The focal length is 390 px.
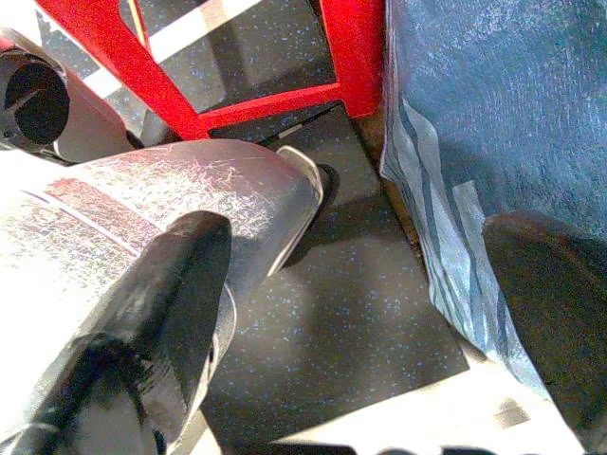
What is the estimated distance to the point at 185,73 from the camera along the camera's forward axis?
69.4cm

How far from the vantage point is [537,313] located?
8.4cm

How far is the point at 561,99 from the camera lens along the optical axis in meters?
0.15

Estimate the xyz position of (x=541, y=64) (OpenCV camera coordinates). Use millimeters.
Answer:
(100, -67, 161)

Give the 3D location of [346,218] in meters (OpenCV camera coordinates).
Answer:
(0.072, -0.008, 0.648)

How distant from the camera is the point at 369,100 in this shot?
57.5 centimetres

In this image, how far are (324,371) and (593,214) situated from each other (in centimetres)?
59.5

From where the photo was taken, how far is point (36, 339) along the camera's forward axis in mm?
81

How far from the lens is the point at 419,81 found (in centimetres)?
26.7

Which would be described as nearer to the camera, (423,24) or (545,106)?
(545,106)

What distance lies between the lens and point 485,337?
0.37m

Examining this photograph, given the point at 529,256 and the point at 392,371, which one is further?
the point at 392,371

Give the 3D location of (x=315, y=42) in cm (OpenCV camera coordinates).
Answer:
(1.9, -30.8, 64.9)

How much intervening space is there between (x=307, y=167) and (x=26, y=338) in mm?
248

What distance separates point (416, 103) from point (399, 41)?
0.156 feet

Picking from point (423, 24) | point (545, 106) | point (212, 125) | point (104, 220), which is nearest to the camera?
point (104, 220)

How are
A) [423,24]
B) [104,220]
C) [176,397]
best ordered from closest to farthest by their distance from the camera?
[176,397], [104,220], [423,24]

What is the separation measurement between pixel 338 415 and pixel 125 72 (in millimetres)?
633

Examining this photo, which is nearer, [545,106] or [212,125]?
[545,106]

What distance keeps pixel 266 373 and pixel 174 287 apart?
68.7cm

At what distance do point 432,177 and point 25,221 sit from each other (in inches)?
11.40

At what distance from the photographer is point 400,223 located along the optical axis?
63.5 cm

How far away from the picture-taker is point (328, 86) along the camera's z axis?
0.52 m
